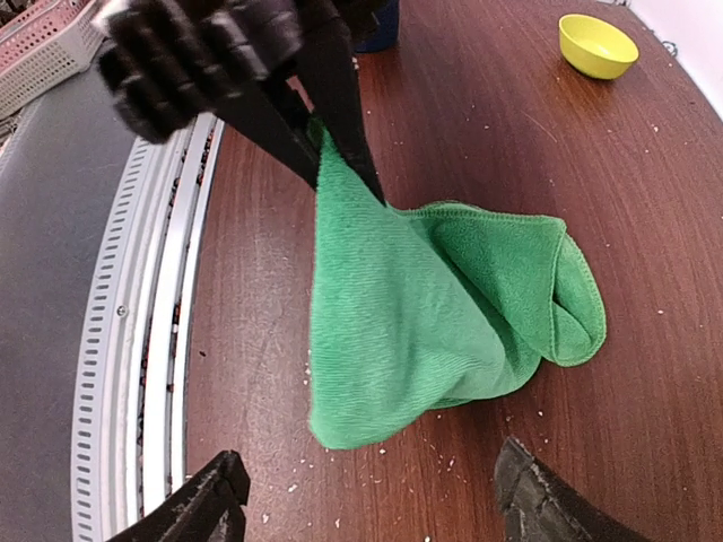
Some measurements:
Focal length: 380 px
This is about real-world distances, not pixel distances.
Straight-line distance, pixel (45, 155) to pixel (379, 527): sixty-six centimetres.
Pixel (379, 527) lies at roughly twenty-three centimetres from the camera.
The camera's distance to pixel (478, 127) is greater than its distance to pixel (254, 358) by eight centimetres.
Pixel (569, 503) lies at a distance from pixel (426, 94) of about forty-two centimetres.
